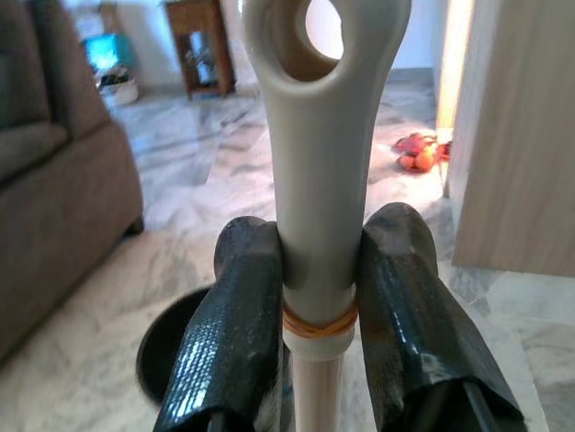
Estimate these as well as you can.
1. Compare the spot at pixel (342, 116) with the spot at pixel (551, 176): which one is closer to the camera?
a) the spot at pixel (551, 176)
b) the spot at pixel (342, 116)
b
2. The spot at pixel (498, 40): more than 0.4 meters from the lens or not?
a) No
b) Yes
b
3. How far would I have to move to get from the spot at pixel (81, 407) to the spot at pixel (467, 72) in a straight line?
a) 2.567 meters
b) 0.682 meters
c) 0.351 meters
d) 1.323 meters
d
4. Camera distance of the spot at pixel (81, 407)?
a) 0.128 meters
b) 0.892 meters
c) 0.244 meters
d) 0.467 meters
b
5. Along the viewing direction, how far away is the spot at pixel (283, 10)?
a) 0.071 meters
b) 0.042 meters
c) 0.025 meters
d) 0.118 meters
a
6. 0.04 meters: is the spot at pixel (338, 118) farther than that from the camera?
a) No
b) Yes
b
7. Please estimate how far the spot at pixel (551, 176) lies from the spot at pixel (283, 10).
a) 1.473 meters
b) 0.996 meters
b
